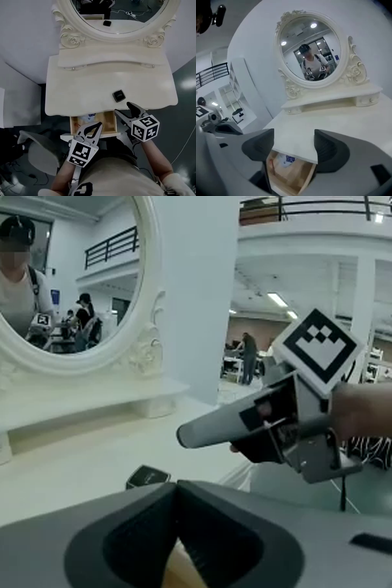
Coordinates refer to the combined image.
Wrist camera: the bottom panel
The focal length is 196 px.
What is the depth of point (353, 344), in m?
0.137
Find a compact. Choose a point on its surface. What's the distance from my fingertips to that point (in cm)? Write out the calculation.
Where the fingertips would meet: pixel (187, 475), depth ≈ 11.0 cm
Compact: pixel (146, 476), depth ≈ 33.5 cm
Forward = object depth - fingertip depth = 33.5 - 11.0 = 22.5 cm
Right of the fingertips ≈ -5.7 cm
Down from the fingertips ≈ 11.3 cm
Straight-line distance = √(forward² + right² + down²) = √(22.5² + (-5.7)² + 11.3²) = 25.8 cm
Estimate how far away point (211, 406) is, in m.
0.783
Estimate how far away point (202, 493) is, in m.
0.088
